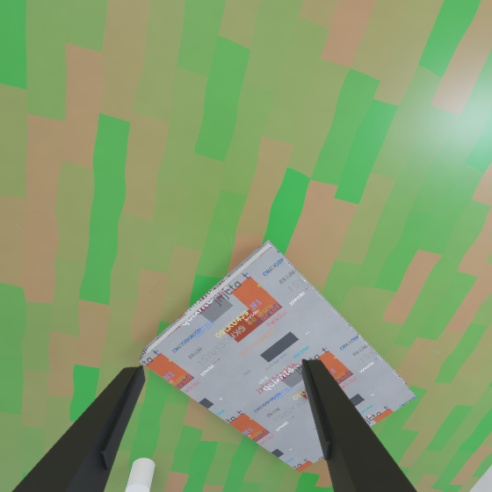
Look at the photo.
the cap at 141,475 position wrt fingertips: Left 79 millimeters, then down 183 millimeters, then forward 78 millimeters.
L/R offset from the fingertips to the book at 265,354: Right 25 millimeters.
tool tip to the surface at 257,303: 81 millimeters.
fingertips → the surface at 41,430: 229 millimeters.
